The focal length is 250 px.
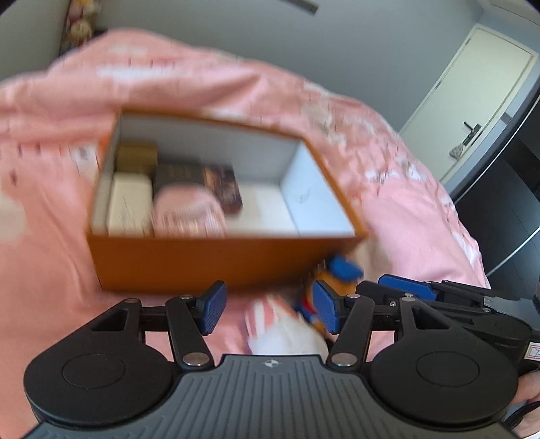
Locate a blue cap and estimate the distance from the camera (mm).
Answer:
[339, 270], 273 mm

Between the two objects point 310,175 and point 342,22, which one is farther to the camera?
point 342,22

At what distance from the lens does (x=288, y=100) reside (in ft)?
1.938

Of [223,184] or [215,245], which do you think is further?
[223,184]

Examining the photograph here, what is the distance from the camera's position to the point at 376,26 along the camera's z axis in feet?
4.986

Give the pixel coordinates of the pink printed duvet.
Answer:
(51, 270)

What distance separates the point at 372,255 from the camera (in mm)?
399

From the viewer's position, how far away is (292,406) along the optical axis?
45 mm

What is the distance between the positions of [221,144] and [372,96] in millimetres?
2288

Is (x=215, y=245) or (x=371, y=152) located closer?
(x=215, y=245)

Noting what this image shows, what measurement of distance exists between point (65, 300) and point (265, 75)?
61.7 centimetres

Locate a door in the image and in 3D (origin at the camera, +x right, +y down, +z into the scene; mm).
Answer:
(473,111), at (1835, -1039, 1556)

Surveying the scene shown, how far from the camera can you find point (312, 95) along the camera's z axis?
102.7cm

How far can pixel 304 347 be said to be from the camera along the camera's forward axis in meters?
0.231

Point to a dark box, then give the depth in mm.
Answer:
(223, 187), 387 mm

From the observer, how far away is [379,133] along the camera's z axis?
3.825ft

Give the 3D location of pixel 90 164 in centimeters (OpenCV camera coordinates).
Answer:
(-26.0, -9.0, 28.9)

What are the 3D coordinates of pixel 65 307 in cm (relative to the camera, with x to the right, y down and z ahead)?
(-20.3, 8.0, 17.9)

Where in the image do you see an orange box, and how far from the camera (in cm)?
(216, 260), 22.5 cm

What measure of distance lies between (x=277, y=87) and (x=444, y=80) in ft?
8.061

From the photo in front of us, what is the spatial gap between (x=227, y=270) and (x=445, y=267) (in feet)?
1.113

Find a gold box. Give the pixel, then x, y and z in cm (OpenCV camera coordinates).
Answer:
(137,157), at (-18.2, -9.4, 30.0)

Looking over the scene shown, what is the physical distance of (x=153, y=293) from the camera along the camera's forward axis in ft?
0.791
